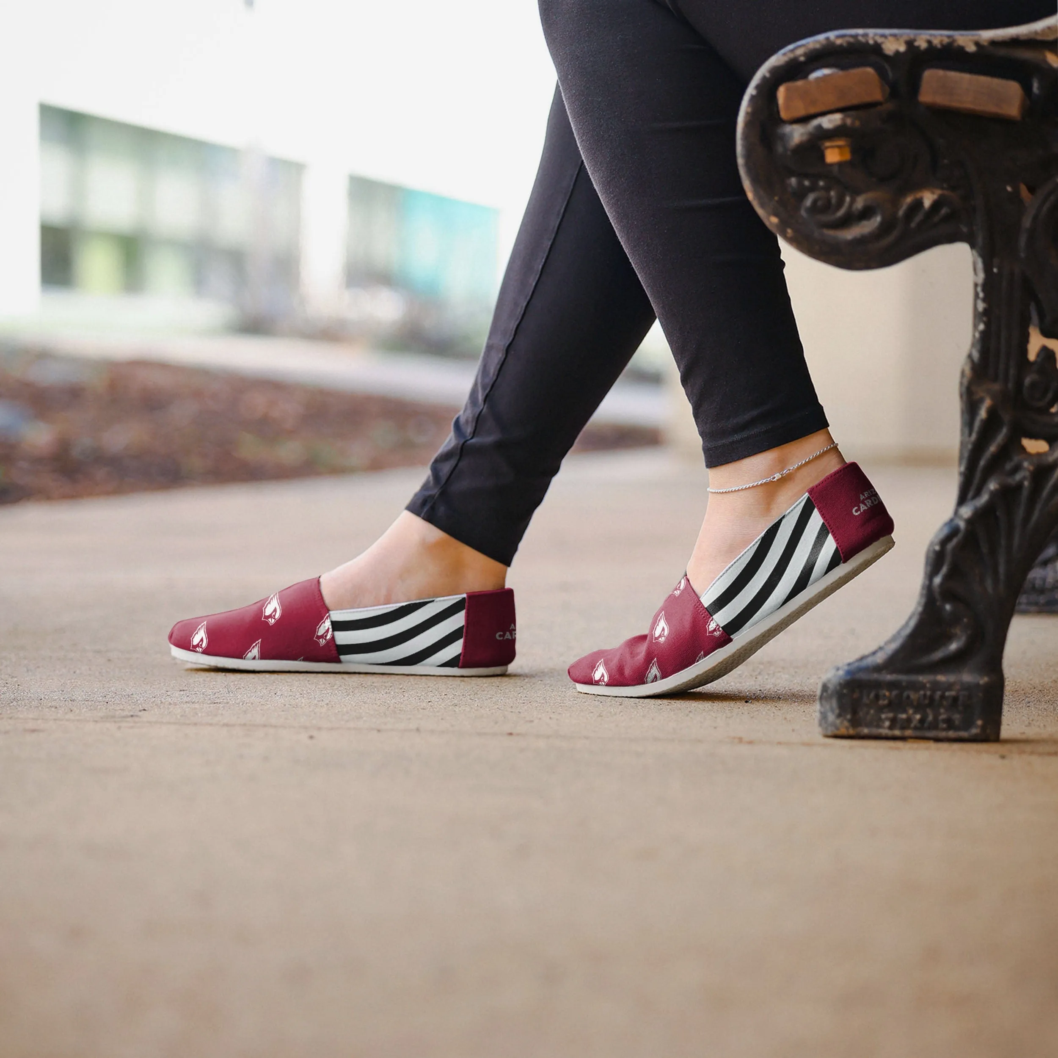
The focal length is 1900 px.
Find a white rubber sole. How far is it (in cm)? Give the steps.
Location: (318, 667)
Endpoints: (172, 654), (502, 673)
Span in pixels = sqrt((502 - 172)^2 + (673 - 654)^2) = 331 px
Physical span ≈ 23.6 cm
Distance = focal length * physical span / span in pixels = 1900 * 23.6 / 331 = 135.5 cm
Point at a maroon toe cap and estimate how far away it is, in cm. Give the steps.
Location: (265, 629)
Endpoints: (169, 639), (330, 624)
Span in pixels = sqrt((330 - 169)^2 + (639 - 624)^2) = 162 px
Physical span ≈ 11.5 cm
Distance = focal length * physical span / span in pixels = 1900 * 11.5 / 162 = 134.9 cm
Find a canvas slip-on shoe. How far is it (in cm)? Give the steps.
Location: (354, 635)
Endpoints: (169, 638), (515, 632)
Span in pixels = sqrt((515 - 169)^2 + (638 - 632)^2) = 346 px
Physical span ≈ 24.6 cm
Distance = focal length * physical span / span in pixels = 1900 * 24.6 / 346 = 135.1 cm
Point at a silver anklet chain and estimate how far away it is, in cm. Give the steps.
Location: (779, 474)
Endpoints: (707, 491), (837, 445)
Span in pixels = sqrt((837 - 707)^2 + (491 - 445)^2) = 138 px
Physical span ≈ 8.8 cm
Distance = focal length * physical span / span in pixels = 1900 * 8.8 / 138 = 121.2 cm
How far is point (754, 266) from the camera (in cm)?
120.8
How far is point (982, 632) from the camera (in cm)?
111.2
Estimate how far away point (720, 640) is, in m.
1.226
